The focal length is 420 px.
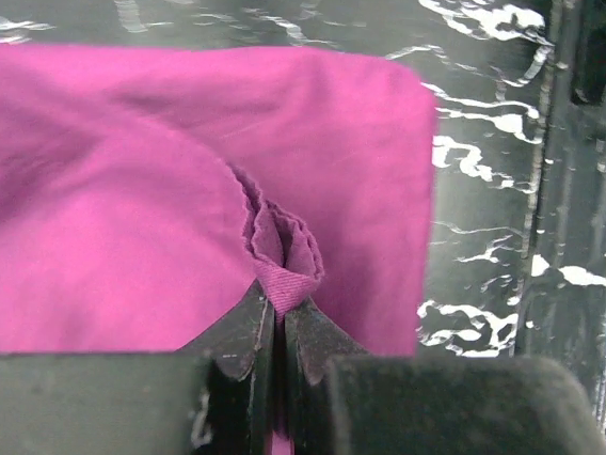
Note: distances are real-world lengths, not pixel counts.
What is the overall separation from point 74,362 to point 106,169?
24.3cm

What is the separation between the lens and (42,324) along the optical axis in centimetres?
23.6

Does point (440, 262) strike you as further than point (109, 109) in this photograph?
Yes

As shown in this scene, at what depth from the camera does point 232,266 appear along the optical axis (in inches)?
9.76

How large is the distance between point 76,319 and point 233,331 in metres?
0.194

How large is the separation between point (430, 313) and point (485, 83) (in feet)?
0.591

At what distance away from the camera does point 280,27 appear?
12.38 inches

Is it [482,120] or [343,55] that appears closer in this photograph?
[343,55]

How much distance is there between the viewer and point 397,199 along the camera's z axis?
0.802 ft

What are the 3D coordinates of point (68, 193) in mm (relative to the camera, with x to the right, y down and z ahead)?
(-142, -20, 246)

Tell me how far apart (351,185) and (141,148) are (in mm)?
129

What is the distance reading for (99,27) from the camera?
1.008 ft

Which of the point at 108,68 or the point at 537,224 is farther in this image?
the point at 537,224

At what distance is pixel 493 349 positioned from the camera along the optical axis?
1.066 ft

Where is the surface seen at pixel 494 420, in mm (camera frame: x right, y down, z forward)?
(14, 14, 31)

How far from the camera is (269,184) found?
10.10 inches

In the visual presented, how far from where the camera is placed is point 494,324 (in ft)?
1.065

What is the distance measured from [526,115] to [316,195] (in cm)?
19.0

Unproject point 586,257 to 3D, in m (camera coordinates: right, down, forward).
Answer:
(0.219, 0.024, 0.329)

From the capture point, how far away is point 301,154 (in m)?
0.253

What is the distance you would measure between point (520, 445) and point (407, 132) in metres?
0.221
